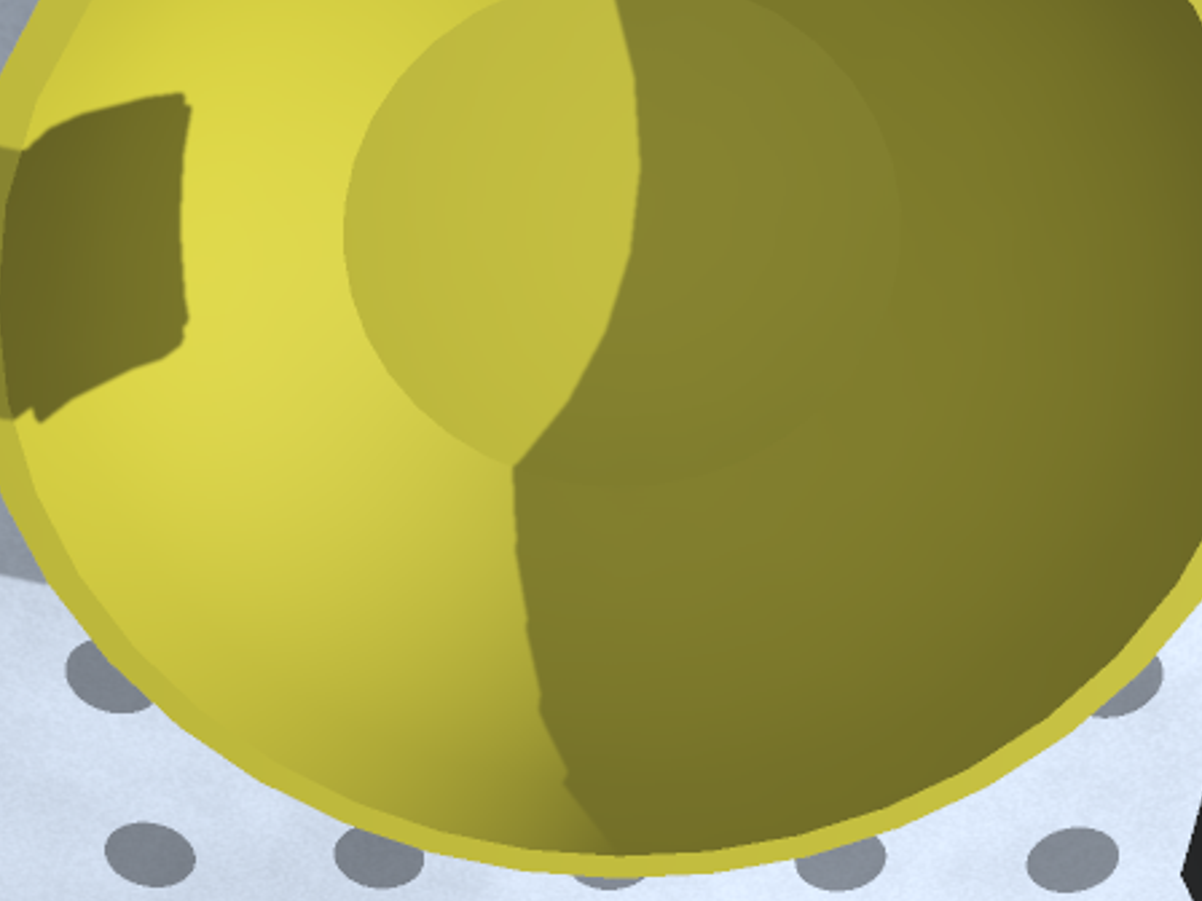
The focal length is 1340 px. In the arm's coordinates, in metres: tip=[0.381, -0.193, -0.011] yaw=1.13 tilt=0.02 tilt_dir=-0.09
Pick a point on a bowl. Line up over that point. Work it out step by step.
Bowl: at (637, 274)
Spot straight below the gripper: (581, 306)
Gap right in the image: about 0.006 m
Gap up in the image: about 0.004 m
Image right, in the arm's axes = (cos(yaw), sin(yaw)) = (cos(1.13), sin(1.13)) = (0.427, 0.904)
Image up, in the arm's axes = (-sin(yaw), cos(yaw)) = (-0.904, 0.427)
Move = gap right * image right + gap up * image up = 0.006 * (0.427, 0.904) + 0.004 * (-0.904, 0.427) = (-0.001, 0.007) m
New position = tip + move = (0.381, -0.193) + (-0.001, 0.007) = (0.380, -0.186) m
Distance to move = sqrt((-0.001)^2 + 0.007^2) = 0.007 m
Lined up before moving (within 0.02 m)? 0.007 < 0.02, so yes
